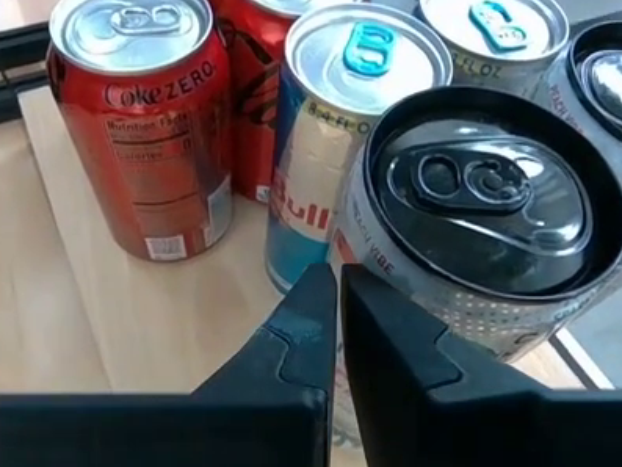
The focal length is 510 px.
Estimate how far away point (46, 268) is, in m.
0.30
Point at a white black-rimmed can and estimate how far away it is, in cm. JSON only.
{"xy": [478, 215], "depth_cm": 10.0}
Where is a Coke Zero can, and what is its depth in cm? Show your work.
Position in the image: (143, 113)
Opposite edges: (69, 131), (229, 102)
Size in the image = sqrt((229 - 69)**2 + (131 - 102)**2) = 163 px
Real size ~ 5.8 cm
Depth = focal length * real size / size in the image = 510 * 5.8 / 163 = 18.1 cm
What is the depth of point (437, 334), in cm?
7.2
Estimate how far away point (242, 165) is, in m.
0.25
